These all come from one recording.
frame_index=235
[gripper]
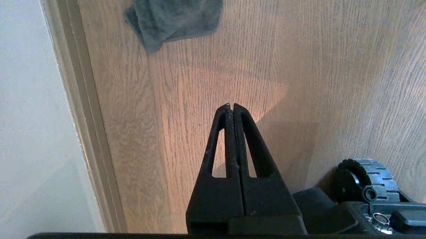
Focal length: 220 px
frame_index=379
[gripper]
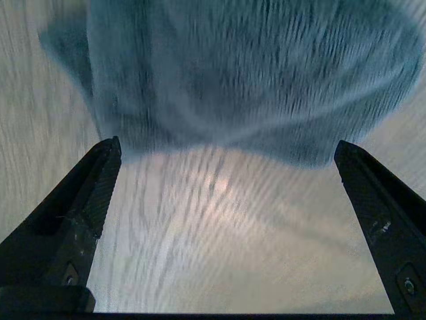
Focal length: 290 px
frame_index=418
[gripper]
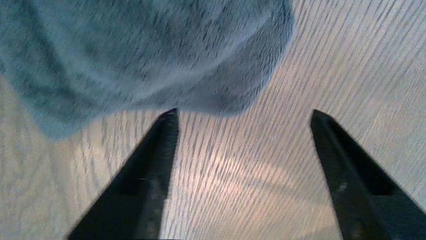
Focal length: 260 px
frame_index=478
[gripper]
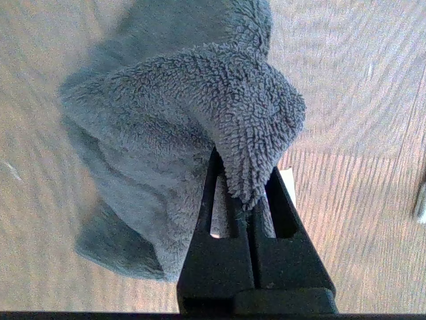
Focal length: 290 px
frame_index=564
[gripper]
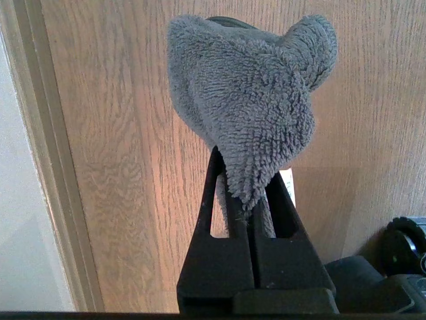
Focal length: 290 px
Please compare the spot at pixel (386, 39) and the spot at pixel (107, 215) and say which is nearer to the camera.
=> the spot at pixel (386, 39)
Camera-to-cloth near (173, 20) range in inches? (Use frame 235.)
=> 15 in
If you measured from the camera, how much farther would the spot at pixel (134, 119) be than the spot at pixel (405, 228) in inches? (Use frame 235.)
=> 6 in
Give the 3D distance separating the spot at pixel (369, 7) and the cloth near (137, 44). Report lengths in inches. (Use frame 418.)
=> 6 in
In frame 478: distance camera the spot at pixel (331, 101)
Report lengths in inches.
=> 9 in
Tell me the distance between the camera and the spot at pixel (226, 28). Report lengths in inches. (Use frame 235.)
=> 17 in
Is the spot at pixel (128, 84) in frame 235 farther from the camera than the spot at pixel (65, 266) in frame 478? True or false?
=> true
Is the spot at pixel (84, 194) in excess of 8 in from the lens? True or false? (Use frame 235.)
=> true
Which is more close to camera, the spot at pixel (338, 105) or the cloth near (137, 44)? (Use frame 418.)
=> the cloth near (137, 44)
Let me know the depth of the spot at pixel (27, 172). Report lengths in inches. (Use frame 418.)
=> 9 in
